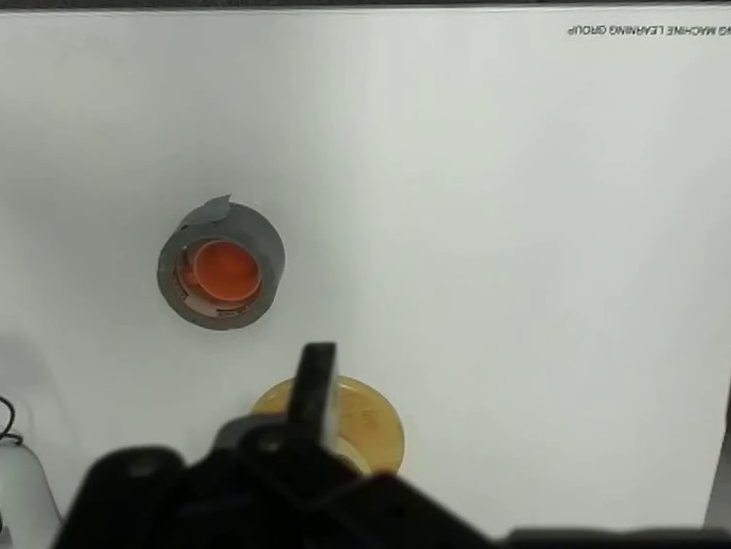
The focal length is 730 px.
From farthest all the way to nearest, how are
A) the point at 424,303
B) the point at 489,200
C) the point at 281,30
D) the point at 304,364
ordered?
the point at 424,303
the point at 489,200
the point at 281,30
the point at 304,364

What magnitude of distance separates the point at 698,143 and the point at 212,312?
436 mm

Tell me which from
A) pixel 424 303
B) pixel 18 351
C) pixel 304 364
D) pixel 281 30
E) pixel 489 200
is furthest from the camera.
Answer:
pixel 18 351

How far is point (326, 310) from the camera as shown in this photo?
69.0cm

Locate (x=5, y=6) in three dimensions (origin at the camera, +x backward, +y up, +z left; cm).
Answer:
(-129.8, 47.0, 63.0)

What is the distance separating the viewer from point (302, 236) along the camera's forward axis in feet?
2.16

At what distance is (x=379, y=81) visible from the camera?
0.59m

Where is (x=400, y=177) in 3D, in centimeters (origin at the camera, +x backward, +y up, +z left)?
(-62.8, 8.4, -3.0)

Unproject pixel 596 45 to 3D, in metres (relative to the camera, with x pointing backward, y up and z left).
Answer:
(-0.569, 0.181, -0.182)

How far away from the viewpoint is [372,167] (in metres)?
0.62

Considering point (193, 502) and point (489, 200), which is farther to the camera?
point (489, 200)

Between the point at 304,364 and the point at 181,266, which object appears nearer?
the point at 304,364

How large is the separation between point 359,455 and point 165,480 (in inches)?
25.49

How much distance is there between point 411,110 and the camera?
1.974 feet

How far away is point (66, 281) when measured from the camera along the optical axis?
0.69m

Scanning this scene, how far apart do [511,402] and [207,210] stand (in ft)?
1.15

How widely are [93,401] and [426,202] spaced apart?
40.1 cm

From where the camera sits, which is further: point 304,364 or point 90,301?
point 90,301

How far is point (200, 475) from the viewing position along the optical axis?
11.5 cm

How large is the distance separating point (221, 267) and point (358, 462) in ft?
0.81

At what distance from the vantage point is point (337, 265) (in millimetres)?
669

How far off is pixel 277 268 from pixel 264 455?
514mm

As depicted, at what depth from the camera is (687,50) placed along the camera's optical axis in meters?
0.57
